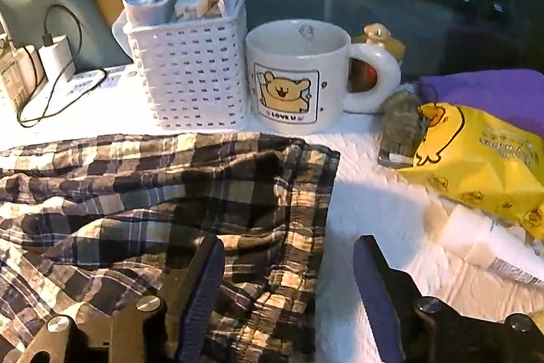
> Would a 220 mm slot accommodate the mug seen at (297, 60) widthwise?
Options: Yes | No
Yes
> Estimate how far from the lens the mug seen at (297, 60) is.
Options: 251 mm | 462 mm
251 mm
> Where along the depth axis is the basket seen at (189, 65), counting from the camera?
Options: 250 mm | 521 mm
250 mm
